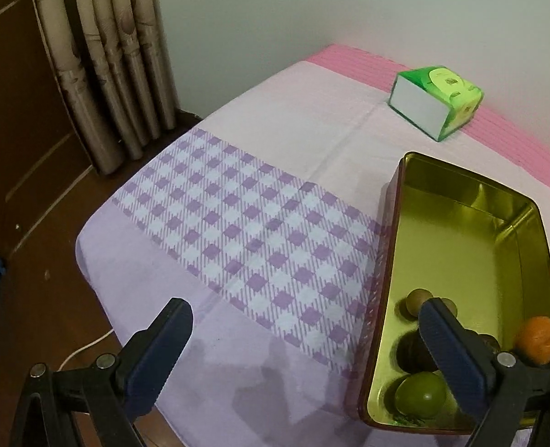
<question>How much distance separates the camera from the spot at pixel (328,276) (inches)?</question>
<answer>8.8 inches</answer>
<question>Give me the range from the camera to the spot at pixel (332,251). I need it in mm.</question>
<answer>235 millimeters</answer>
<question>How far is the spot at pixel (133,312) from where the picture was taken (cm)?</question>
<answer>20.8 centimeters</answer>
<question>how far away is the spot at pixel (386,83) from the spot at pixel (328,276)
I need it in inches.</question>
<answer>14.3 inches</answer>
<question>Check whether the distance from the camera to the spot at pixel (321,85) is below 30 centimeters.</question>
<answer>no</answer>
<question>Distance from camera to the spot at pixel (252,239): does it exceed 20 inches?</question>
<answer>no</answer>
